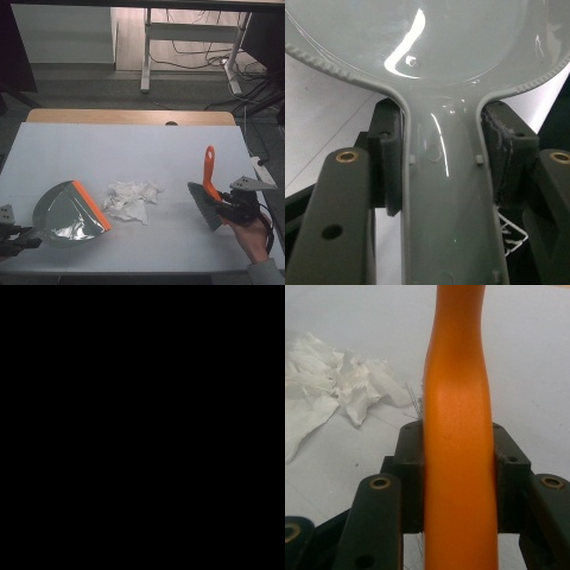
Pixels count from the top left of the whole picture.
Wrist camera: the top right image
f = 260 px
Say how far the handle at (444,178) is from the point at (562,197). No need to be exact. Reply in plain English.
The distance is about 39 millimetres.
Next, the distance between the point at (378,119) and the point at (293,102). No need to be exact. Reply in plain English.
Estimated: 84 millimetres.
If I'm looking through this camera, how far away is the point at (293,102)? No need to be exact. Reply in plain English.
I'd say 148 millimetres.
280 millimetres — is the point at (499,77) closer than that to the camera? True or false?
true
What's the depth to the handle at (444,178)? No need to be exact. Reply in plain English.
I'd say 91 millimetres.
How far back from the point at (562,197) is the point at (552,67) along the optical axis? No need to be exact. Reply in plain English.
The point at (552,67) is 54 millimetres farther back.
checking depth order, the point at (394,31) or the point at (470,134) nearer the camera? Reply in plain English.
The point at (470,134).
